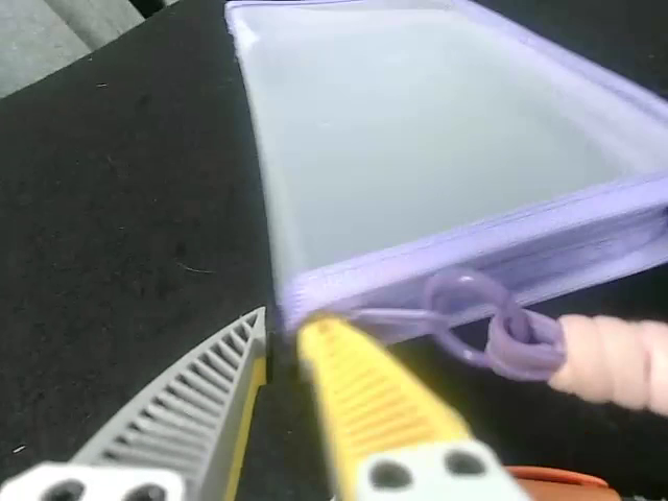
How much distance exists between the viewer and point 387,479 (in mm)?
73

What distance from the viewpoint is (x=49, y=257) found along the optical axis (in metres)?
0.263

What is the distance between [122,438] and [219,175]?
8.08 inches

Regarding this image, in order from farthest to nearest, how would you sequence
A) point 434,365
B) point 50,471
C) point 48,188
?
1. point 48,188
2. point 434,365
3. point 50,471

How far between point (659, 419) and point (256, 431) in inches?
5.56

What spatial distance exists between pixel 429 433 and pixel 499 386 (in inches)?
4.16

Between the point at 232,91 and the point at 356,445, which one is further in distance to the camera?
the point at 232,91

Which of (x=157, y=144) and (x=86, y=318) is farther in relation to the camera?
(x=157, y=144)

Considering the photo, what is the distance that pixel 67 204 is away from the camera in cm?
28.5

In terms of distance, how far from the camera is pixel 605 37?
270 mm

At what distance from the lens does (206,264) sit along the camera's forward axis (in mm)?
237

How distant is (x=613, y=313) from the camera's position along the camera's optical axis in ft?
0.592

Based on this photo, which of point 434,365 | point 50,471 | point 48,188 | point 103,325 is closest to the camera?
point 50,471

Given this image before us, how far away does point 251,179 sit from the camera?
0.266 meters

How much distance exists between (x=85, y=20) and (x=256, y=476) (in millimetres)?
480

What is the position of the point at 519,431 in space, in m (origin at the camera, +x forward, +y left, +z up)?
(0.165, -0.068, -0.065)

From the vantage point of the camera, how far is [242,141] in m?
0.285

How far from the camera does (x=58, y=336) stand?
230 millimetres

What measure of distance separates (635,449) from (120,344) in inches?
8.16

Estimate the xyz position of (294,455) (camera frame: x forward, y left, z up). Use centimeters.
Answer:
(17.6, 1.0, -7.8)

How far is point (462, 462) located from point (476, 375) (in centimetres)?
11.0

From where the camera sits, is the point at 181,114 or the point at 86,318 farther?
the point at 181,114

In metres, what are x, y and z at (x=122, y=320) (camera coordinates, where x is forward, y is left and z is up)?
(0.228, 0.095, -0.037)
